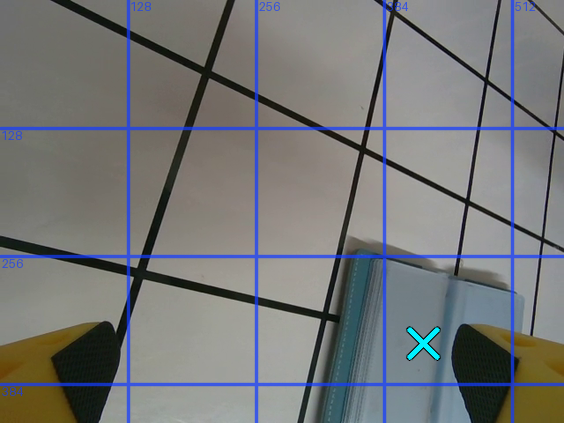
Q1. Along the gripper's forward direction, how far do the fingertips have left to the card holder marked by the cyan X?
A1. about 81 millimeters

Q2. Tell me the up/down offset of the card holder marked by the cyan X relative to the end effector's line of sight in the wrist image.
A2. down 88 millimeters

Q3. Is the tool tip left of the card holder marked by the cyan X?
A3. yes

